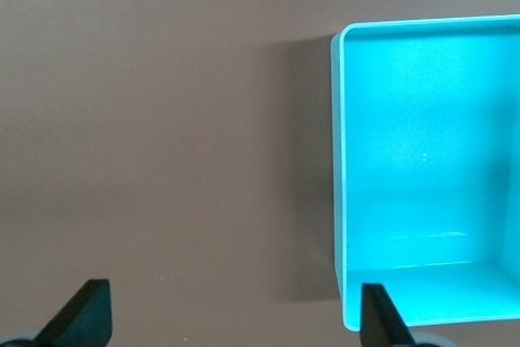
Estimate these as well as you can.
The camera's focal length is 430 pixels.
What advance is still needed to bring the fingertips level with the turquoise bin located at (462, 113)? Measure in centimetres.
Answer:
34.9 centimetres
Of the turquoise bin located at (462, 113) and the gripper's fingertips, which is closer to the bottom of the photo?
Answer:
the gripper's fingertips
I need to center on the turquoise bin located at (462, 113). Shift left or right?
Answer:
right
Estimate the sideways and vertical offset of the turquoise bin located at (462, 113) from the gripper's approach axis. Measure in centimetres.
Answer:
right: 24.5 centimetres, up: 4.7 centimetres
